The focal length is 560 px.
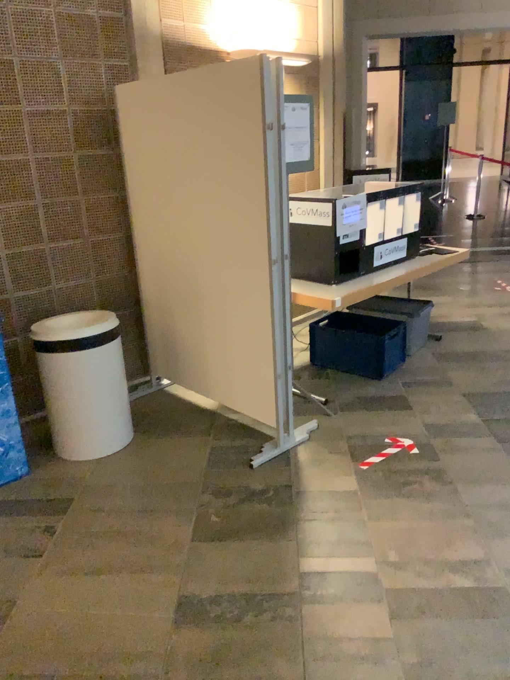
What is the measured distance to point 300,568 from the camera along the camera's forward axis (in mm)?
2195

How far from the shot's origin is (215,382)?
333 cm

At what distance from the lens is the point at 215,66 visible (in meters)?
2.63

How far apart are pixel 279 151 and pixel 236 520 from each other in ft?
5.54

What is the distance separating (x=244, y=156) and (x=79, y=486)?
181 cm

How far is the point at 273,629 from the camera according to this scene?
1932 millimetres

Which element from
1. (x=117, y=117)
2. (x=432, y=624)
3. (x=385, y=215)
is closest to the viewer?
(x=432, y=624)

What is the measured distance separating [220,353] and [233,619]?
1.52m

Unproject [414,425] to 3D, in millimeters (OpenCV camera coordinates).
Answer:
(922, 531, 3232)

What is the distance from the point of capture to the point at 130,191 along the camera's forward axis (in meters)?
3.45

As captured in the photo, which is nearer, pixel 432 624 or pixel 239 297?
pixel 432 624

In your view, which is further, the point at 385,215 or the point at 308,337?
the point at 308,337

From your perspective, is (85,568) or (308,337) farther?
(308,337)

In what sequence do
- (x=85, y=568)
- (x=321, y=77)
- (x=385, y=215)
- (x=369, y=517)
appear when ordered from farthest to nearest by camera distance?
1. (x=321, y=77)
2. (x=385, y=215)
3. (x=369, y=517)
4. (x=85, y=568)

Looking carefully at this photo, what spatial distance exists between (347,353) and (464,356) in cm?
91

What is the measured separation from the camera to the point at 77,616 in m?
2.03

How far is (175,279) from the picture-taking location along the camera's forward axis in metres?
3.33

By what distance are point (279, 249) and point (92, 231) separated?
4.58 feet

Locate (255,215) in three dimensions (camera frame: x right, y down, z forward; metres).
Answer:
(0.01, -0.56, 2.70)

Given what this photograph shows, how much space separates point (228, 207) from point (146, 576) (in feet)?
5.67

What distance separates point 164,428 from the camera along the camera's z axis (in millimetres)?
3379

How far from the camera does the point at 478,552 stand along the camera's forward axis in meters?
2.21

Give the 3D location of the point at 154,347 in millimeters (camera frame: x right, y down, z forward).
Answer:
(-676, 105, 3811)
